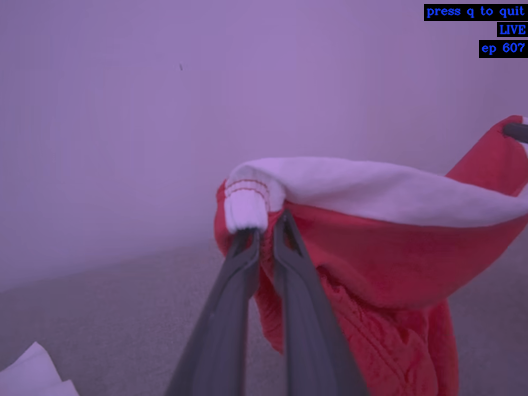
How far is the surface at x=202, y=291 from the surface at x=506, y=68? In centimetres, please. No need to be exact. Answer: approximately 102 centimeters
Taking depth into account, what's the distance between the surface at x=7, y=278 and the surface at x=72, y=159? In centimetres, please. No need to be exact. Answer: approximately 24 centimeters
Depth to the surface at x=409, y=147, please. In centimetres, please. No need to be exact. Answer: approximately 71 centimeters
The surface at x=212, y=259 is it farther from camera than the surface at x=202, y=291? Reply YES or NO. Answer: YES
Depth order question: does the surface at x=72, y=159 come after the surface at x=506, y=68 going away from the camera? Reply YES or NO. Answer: NO
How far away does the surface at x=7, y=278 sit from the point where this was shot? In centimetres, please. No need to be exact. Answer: approximately 43 centimeters
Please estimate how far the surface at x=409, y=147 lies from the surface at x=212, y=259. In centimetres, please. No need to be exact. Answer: approximately 61 centimeters
